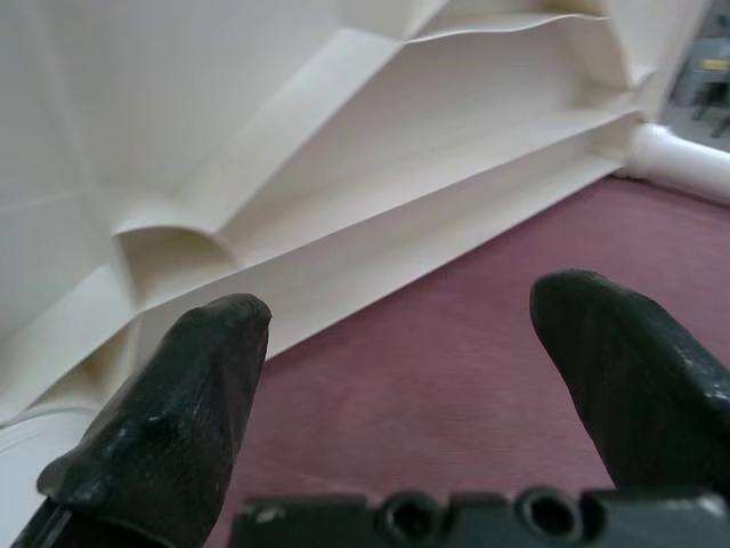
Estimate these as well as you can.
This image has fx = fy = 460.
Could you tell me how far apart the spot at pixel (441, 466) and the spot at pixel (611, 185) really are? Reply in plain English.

roughly 40.5 cm

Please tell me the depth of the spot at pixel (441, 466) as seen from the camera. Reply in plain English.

Maybe 20.5 cm.

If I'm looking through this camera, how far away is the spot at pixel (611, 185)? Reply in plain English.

Roughly 49.2 cm from the viewpoint.

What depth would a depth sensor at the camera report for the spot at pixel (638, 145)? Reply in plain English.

The camera is 48.3 cm from the spot at pixel (638, 145).

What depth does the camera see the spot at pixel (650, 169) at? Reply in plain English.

Approximately 48.7 cm.

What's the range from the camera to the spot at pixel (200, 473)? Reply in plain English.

Somewhere near 6.6 cm.

